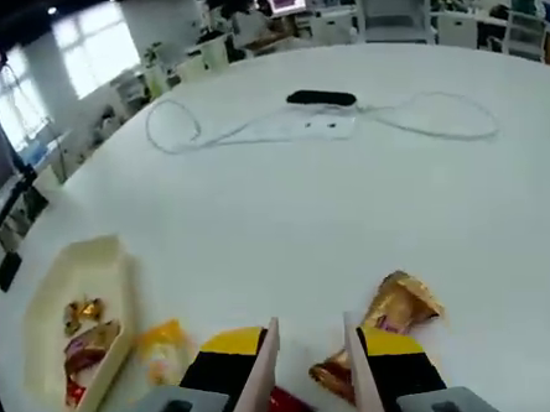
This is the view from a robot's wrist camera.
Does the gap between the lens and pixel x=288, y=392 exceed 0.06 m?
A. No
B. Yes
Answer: B. Yes
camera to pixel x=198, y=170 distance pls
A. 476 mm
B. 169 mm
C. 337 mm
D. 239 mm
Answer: C. 337 mm
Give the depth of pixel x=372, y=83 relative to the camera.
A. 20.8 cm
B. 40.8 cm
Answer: B. 40.8 cm
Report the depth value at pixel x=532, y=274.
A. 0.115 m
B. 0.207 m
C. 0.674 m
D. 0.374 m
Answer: A. 0.115 m
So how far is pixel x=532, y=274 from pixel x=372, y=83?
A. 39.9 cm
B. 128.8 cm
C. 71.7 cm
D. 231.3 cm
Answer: A. 39.9 cm
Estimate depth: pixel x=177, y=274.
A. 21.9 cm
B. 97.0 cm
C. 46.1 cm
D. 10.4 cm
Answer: A. 21.9 cm
